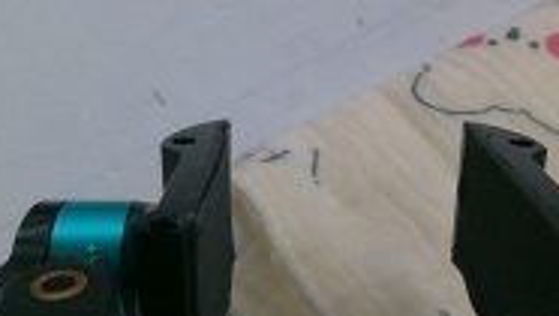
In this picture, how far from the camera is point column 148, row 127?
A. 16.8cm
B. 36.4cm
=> A. 16.8cm
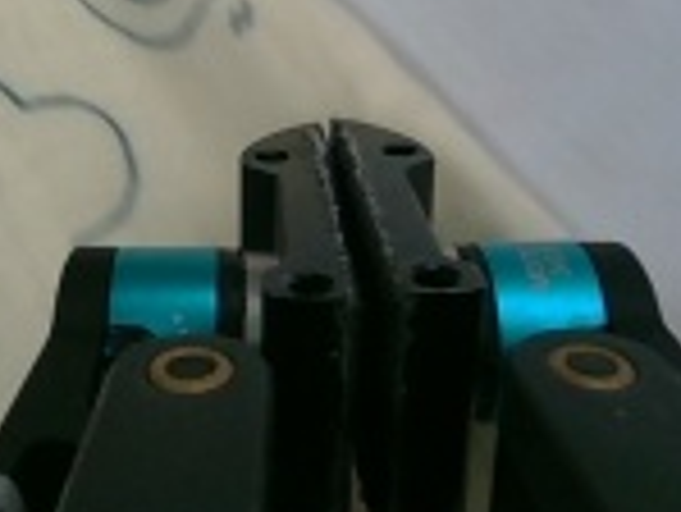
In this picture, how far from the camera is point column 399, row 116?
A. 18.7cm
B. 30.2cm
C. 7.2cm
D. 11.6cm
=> D. 11.6cm
